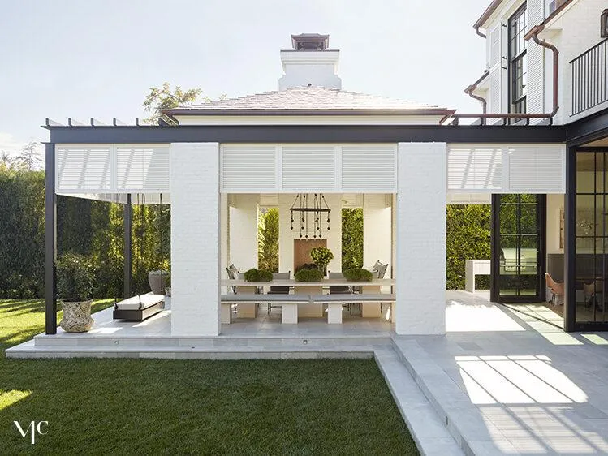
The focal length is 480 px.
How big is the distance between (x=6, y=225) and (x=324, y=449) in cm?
1442

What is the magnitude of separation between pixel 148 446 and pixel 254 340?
12.1ft

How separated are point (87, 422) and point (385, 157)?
6.00m

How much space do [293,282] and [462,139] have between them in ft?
13.7

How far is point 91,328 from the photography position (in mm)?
8957

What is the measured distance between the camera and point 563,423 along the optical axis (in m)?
4.63

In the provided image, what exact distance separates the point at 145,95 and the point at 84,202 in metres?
10.1

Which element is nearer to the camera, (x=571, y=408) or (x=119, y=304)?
(x=571, y=408)

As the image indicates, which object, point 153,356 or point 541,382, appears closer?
point 541,382

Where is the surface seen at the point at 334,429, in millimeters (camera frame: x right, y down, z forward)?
(316, 2119, 5058)

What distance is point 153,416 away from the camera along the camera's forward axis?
214 inches

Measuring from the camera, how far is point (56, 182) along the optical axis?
8473 mm

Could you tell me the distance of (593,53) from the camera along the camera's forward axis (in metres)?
8.03

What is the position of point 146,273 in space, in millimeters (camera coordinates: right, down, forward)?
(-5135, 1494, 15708)

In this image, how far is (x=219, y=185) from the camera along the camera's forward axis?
838cm

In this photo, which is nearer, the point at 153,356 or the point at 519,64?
the point at 153,356

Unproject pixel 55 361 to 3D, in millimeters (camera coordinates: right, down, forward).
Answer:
(-3999, 2150, 7758)

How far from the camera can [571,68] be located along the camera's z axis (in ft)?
28.5

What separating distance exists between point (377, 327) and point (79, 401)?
520 centimetres

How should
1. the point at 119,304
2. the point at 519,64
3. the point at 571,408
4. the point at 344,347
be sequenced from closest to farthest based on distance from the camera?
the point at 571,408 → the point at 344,347 → the point at 119,304 → the point at 519,64

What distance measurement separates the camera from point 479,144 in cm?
851

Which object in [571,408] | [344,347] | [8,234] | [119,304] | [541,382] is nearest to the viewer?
[571,408]

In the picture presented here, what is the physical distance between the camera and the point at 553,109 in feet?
29.8
